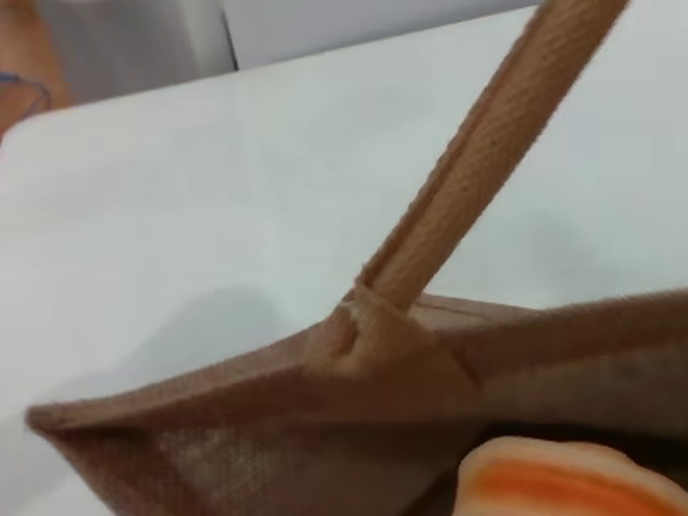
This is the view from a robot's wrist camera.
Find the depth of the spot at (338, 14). I'd estimate 809 mm.
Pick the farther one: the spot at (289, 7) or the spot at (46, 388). The spot at (289, 7), by depth.
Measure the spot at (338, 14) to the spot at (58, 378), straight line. That's roughly 416 mm.
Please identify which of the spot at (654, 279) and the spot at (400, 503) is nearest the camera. Looks like the spot at (400, 503).
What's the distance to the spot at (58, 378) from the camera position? Its depth is about 505 mm.
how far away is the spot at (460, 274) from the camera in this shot Its depth is about 524 mm.
